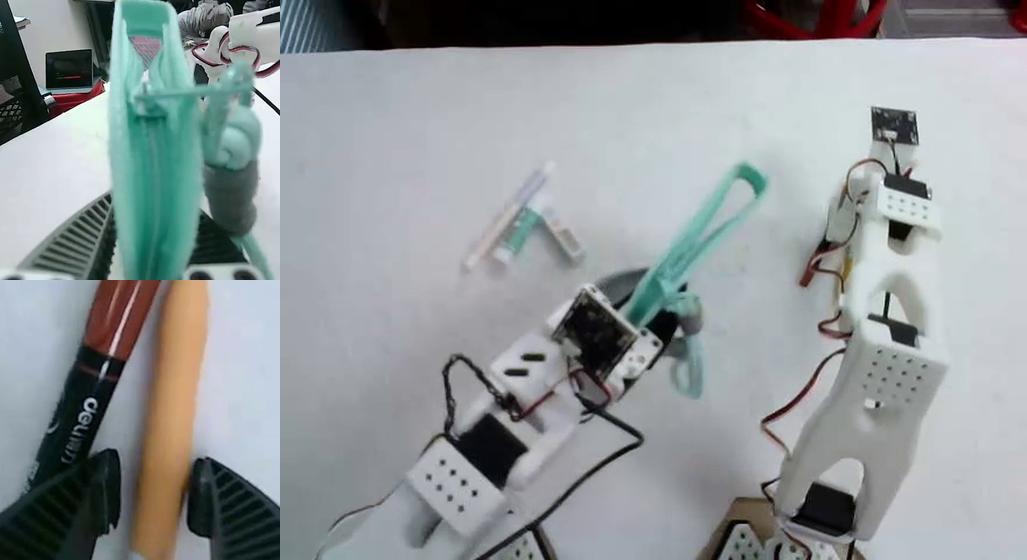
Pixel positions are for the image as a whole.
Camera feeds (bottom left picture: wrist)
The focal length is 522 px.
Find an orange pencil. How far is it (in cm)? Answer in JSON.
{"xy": [173, 372], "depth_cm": 14.0}
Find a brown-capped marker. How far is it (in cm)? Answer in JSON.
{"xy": [116, 325], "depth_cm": 13.4}
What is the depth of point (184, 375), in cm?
14.0
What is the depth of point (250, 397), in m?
0.145
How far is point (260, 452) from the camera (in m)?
0.146
